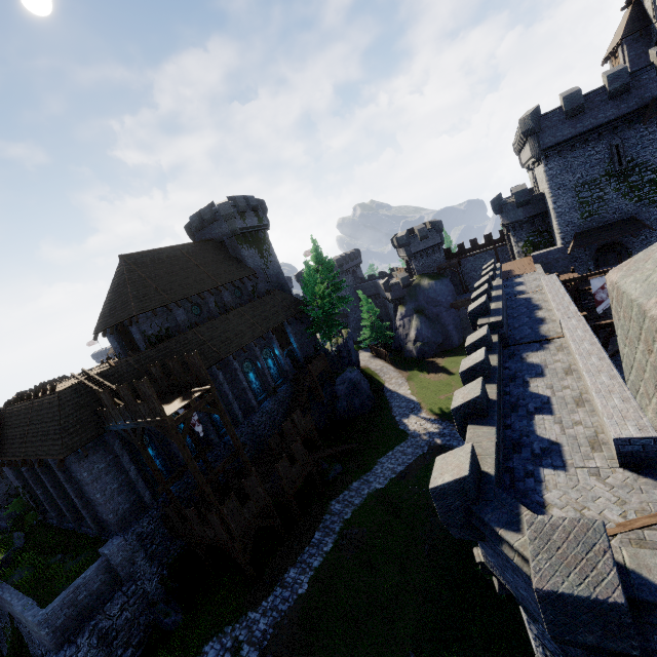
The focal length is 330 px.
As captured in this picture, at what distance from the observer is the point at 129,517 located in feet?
66.5

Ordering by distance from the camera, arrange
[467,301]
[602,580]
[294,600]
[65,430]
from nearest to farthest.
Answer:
[602,580] → [294,600] → [65,430] → [467,301]

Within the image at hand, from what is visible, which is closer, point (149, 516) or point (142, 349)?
point (149, 516)

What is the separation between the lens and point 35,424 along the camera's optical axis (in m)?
21.2

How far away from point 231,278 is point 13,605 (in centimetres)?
2749

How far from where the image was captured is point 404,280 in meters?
50.5

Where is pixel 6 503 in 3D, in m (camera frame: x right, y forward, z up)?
(-32.02, 32.69, -17.42)

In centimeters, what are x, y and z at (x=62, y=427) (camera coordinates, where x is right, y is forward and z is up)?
(-1521, 1875, -565)

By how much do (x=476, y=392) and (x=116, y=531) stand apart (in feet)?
73.0

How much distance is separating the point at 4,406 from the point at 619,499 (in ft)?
124

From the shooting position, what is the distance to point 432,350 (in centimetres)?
4703

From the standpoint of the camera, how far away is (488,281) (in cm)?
2514

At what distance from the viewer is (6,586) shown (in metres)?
19.1

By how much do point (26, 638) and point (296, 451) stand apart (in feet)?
58.8

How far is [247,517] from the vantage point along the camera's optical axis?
62.2 ft

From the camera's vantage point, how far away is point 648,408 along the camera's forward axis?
2.62 metres

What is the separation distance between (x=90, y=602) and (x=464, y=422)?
2123 cm

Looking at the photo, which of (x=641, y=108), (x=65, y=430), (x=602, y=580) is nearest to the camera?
(x=602, y=580)

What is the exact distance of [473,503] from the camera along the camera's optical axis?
8.85 meters

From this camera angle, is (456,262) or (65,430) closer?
(65,430)

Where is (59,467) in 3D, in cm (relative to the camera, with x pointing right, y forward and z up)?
(-1497, 1825, -773)

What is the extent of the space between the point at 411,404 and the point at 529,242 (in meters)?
23.4

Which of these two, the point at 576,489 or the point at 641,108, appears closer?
the point at 576,489
